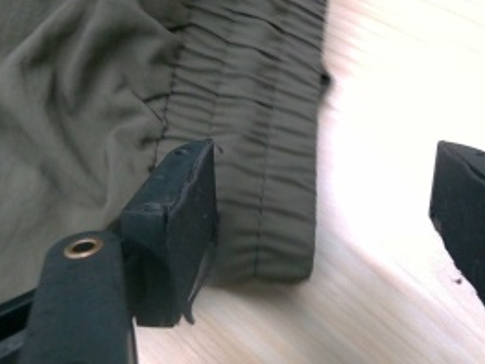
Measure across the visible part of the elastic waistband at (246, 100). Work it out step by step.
Real size: about 4.5 cm
Edge pixels: (168, 100), (321, 100)
Size in the image = 321 - 168 = 153 px
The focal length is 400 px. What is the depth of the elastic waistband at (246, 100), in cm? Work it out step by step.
Depth = focal length * real size / size in the image = 400 * 4.5 / 153 = 11.8 cm
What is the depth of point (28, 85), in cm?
11.9
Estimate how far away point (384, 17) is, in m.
0.19
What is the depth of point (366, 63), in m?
0.18
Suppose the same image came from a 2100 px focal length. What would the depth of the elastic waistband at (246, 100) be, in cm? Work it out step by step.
Depth = focal length * real size / size in the image = 2100 * 4.5 / 153 = 61.8 cm
